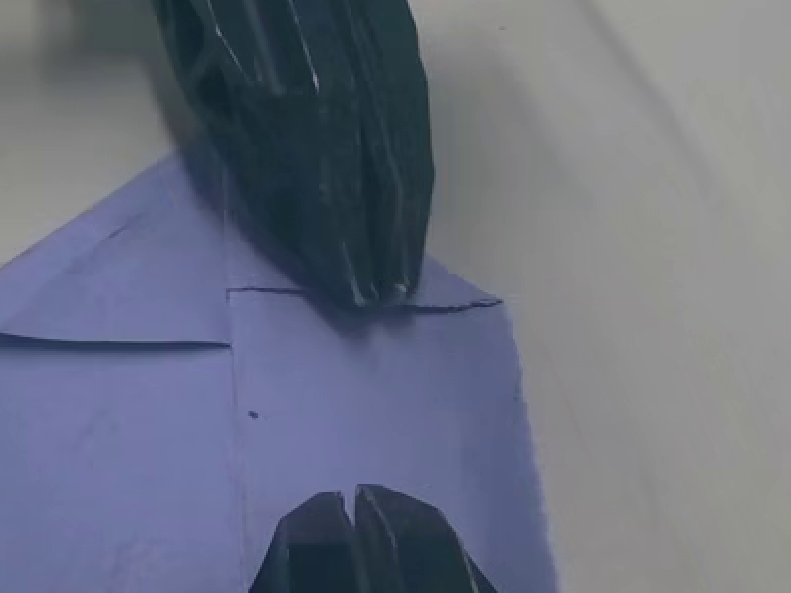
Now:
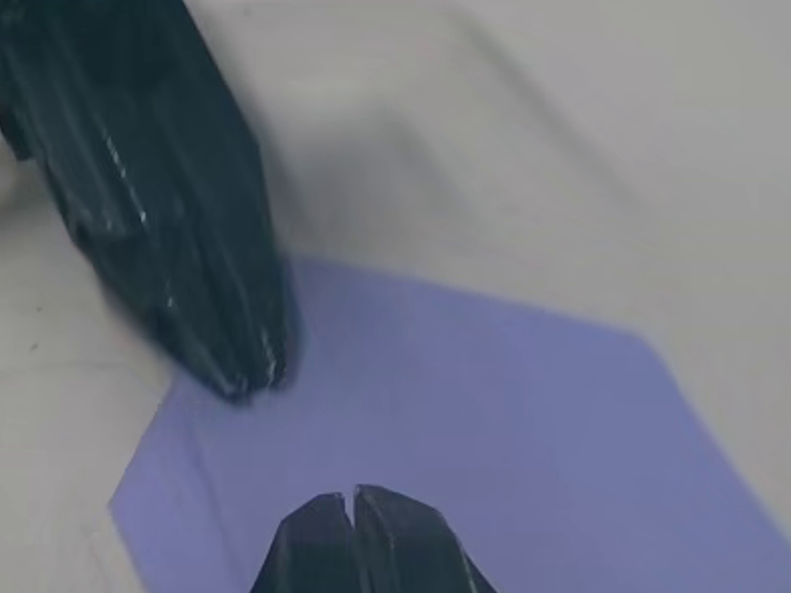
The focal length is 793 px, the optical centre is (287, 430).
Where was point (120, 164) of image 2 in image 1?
moved
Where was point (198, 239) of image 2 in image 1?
moved
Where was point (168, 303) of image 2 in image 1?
moved
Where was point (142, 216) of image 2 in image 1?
moved
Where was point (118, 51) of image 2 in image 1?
out of view
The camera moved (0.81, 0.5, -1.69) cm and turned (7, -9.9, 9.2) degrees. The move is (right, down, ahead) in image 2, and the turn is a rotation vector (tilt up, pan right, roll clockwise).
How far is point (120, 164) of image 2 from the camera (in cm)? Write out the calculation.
In image 1: it moved, so can't triangulate
Depth by eye ≈ 12.2 cm
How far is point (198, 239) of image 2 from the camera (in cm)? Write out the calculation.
In image 1: it moved, so can't triangulate
Depth by eye ≈ 12.3 cm
